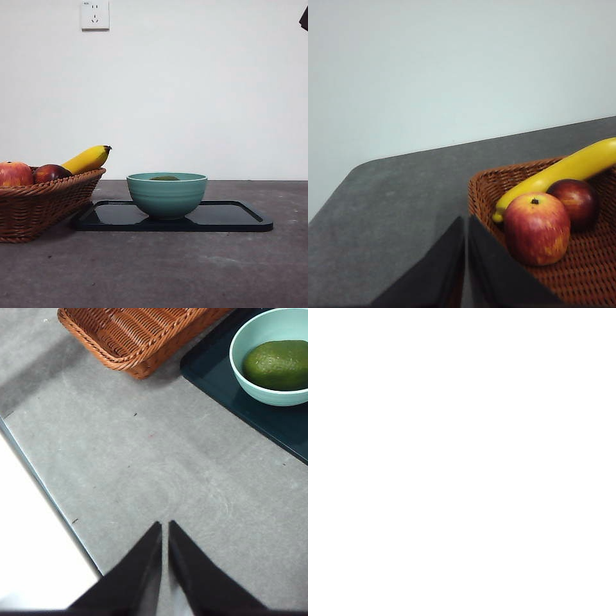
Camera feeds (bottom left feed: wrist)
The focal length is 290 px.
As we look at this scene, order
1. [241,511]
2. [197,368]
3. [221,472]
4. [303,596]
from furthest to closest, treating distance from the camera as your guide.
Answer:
[197,368]
[221,472]
[241,511]
[303,596]

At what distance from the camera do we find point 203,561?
86 millimetres

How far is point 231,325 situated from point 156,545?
398mm

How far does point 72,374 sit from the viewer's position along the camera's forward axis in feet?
1.51

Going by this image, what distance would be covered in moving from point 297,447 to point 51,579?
1.006ft

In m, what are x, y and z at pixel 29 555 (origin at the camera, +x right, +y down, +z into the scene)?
(-0.146, 0.110, 0.346)

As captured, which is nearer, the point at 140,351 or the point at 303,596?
the point at 303,596

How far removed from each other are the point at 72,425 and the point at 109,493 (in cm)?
12.5

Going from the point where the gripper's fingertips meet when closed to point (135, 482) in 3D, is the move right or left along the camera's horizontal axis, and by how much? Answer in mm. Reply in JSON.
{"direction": "left", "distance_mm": 27}

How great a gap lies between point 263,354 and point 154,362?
0.14m

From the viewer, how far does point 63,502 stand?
1.204ft

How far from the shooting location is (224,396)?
36.3 cm

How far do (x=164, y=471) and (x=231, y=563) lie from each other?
12.5 centimetres

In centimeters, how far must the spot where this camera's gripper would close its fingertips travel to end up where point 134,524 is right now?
21.1

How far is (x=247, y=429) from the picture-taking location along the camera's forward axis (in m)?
0.34

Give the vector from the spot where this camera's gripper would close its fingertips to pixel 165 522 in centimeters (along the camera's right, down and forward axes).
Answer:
(0.7, 3.8, 19.6)

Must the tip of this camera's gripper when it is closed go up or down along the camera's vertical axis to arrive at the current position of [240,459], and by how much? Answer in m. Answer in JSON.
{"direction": "up", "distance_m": 0.032}

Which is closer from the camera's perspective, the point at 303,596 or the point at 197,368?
the point at 303,596

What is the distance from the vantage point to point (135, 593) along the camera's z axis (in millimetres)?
72

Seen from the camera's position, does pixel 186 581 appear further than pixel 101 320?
No

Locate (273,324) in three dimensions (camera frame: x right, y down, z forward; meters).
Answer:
(0.140, -0.162, 0.337)

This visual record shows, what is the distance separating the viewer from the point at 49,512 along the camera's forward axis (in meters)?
0.36

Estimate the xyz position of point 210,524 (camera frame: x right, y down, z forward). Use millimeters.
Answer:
(60, 67, 306)

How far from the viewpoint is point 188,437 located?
1.168 ft

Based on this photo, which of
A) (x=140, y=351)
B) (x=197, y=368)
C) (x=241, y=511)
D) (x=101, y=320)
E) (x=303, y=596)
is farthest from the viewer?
(x=101, y=320)

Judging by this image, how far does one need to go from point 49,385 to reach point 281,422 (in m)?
0.35

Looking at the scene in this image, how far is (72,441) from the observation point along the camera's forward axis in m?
0.40
